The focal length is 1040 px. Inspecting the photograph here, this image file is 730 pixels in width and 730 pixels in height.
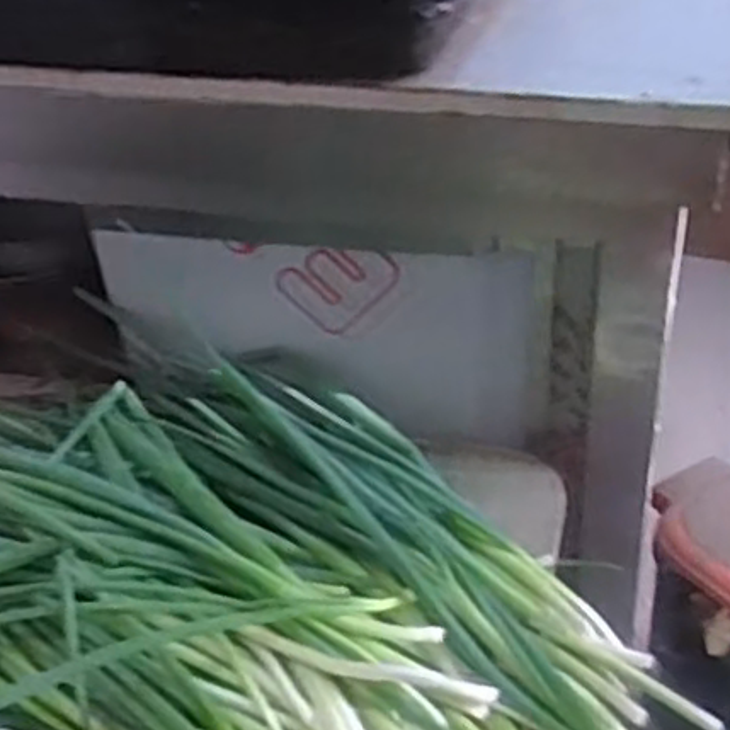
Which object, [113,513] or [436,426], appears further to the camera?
[436,426]

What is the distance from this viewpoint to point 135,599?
59.3 centimetres

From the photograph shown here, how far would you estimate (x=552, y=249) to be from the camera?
690 millimetres

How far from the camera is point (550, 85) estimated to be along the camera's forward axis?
60.2cm

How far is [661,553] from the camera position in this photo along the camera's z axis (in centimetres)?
89.9

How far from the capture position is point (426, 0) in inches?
23.19

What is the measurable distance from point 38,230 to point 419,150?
0.446 m

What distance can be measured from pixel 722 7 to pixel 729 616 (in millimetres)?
459

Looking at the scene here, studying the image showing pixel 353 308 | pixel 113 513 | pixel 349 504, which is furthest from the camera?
pixel 353 308

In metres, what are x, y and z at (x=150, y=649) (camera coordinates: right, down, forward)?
(-0.116, 0.154, 0.563)

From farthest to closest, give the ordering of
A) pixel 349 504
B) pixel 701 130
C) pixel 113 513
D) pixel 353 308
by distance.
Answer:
pixel 353 308
pixel 349 504
pixel 113 513
pixel 701 130

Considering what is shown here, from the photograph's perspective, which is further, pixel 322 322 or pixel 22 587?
pixel 322 322

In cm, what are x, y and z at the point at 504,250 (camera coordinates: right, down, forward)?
(9.3, -7.5, 70.0)

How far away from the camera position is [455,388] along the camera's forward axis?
0.788 metres

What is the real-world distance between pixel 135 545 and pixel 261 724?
13.1cm

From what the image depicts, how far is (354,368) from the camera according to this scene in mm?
795

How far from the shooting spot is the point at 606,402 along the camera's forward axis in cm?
71.7

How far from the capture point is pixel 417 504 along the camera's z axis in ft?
2.313

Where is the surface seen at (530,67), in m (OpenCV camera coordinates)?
(0.097, -0.172, 0.620)

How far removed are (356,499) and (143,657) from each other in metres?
0.190

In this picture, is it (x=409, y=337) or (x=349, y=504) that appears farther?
(x=409, y=337)

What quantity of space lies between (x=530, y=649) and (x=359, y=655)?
0.102m

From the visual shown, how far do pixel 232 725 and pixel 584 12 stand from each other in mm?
491
